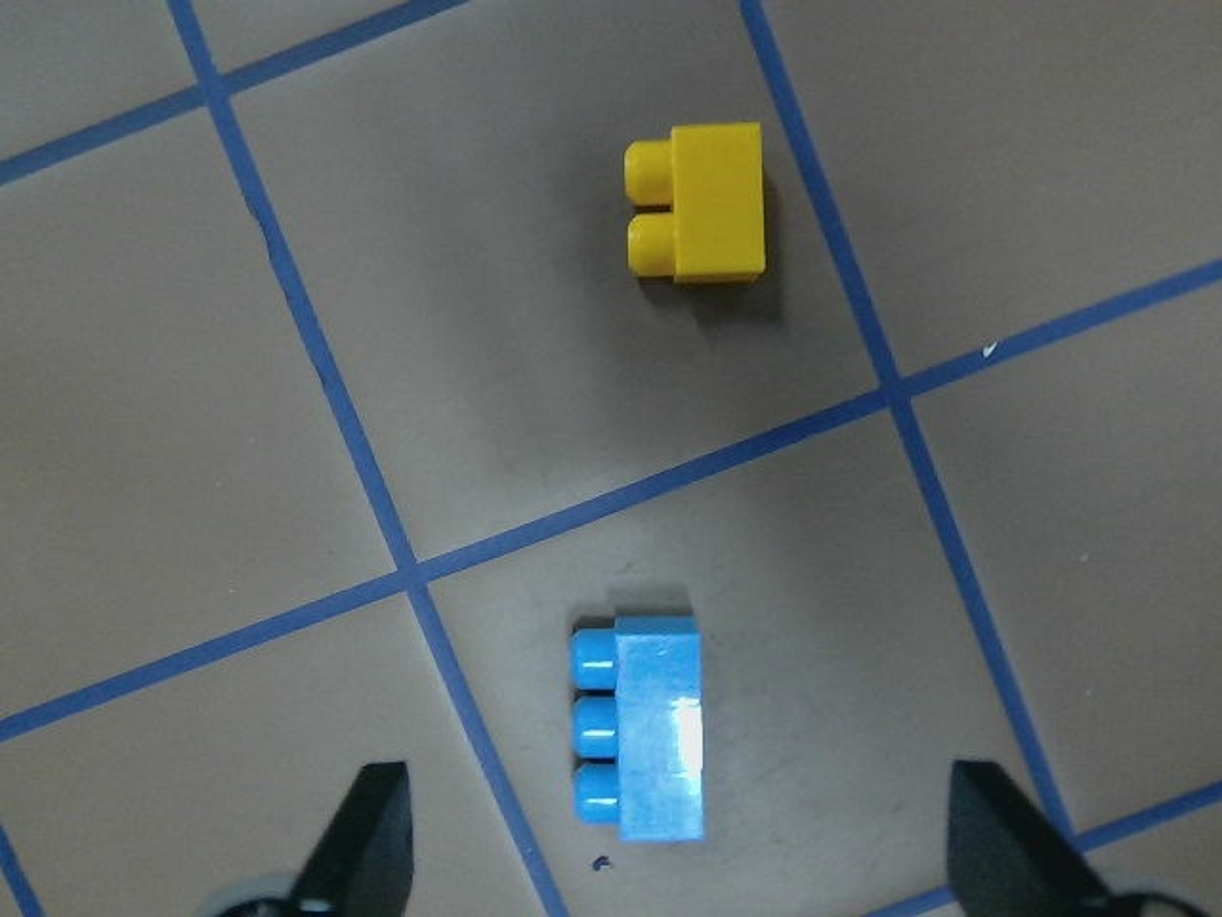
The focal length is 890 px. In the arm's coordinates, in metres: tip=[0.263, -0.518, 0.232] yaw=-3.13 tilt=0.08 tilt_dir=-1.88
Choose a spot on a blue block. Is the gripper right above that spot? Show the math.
Blue block: at (642, 730)
Going straight down, the gripper lands at: (636, 567)
Error right in the image ≈ 0.000 m
Error up in the image ≈ -0.070 m
Image right, in the arm's axes = (cos(yaw), sin(yaw)) = (cos(-3.13), sin(-3.13)) = (-1.000, -0.012)
Image up, in the arm's axes = (-sin(yaw), cos(yaw)) = (0.012, -1.000)
Move = error right × image right + error up × image up = 0.000 × (-1.000, -0.012) + (-0.070) × (0.012, -1.000) = (-0.001, 0.070) m
Goal = tip + move = (0.263, -0.518) + (-0.001, 0.070) = (0.262, -0.448) m
Length of the move = √((-0.001)² + 0.070²) = 0.070 m
Lined up (within 0.02 m)? 0.070 ≥ 0.02, so no
